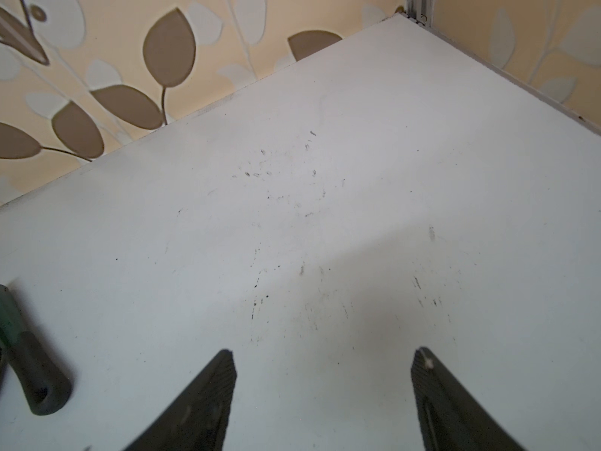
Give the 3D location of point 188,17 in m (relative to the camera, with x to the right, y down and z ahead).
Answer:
(-0.171, -0.300, 0.399)

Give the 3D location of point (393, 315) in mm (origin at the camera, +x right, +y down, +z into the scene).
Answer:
(71, 63, 186)

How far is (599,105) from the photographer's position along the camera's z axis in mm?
240

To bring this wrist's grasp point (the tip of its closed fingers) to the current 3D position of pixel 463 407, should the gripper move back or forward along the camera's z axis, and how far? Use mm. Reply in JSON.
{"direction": "back", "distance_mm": 32}

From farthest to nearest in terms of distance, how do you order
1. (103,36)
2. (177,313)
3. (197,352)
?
(103,36)
(177,313)
(197,352)

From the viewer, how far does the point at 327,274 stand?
22.1cm

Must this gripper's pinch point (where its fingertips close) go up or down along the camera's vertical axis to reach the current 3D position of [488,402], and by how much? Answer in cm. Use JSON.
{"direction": "down", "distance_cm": 5.1}

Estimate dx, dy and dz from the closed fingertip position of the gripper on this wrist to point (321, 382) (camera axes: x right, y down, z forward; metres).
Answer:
(0.008, 0.056, 0.086)

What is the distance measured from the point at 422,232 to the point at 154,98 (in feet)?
1.63

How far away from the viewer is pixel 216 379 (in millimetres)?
83

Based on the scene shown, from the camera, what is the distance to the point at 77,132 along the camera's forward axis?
0.49 m

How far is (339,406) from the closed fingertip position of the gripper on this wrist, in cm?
10.2

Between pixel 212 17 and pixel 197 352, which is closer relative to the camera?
pixel 197 352

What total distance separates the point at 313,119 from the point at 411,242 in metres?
0.21

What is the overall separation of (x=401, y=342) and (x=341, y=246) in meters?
0.09

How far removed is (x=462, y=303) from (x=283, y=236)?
0.16 meters

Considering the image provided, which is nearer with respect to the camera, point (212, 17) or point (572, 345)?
point (572, 345)

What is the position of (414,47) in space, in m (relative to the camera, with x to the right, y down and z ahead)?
(0.170, -0.246, 0.353)

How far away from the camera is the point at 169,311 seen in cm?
26.0

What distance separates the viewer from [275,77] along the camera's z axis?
1.445 ft

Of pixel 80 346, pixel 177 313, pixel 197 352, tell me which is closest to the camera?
pixel 197 352

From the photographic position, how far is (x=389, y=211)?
231 millimetres

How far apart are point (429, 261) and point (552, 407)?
0.334ft

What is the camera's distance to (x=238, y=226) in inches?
11.29

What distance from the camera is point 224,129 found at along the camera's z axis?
1.327ft

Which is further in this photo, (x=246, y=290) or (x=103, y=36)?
(x=103, y=36)

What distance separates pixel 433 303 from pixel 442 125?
0.605 ft
